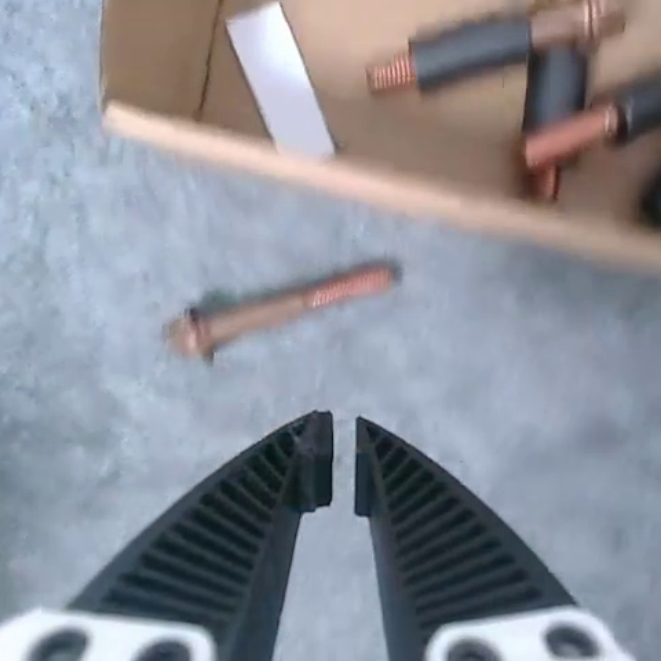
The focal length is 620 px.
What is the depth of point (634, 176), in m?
0.21
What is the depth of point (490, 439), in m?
0.22
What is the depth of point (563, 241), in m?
0.14
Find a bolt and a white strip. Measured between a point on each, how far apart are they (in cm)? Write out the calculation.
Bolt: pixel (282, 307), depth ≈ 20.0 cm
White strip: pixel (277, 76), depth ≈ 19.8 cm
Gap in the image plane ≈ 7.3 cm
Depth gap = 20.0 - 19.8 = 0.2 cm
Straight-line distance = sqrt(gap in the image plane^2 + depth gap^2) = sqrt(7.3^2 + 0.2^2) = 7.3 cm
